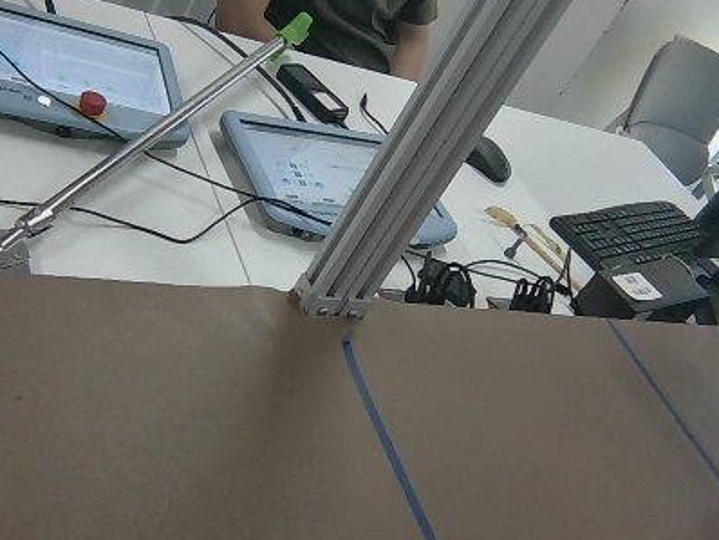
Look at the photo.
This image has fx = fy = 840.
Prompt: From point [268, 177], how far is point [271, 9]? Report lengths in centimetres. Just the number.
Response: 72.2

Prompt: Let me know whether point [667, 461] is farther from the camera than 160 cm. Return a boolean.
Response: false

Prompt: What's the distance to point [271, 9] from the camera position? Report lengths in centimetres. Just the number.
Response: 162.4

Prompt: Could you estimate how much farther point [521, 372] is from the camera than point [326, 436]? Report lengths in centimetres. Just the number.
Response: 18.8

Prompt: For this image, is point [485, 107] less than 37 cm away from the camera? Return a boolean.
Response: false

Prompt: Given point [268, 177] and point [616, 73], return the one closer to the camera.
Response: point [268, 177]

